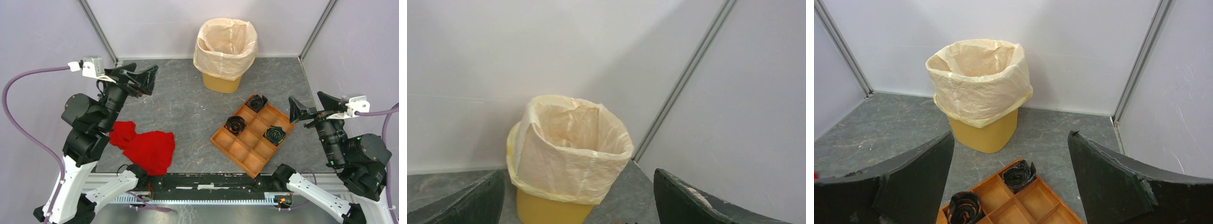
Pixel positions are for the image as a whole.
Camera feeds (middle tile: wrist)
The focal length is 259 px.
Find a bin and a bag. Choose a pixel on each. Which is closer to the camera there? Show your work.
Bin: at (548, 210), depth ≈ 65.3 cm
Bag: at (570, 152), depth ≈ 52.3 cm
Depths: 52.3 < 65.3
Answer: bag
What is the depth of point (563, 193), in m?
0.595
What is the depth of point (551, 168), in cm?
55.5
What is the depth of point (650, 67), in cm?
89.1
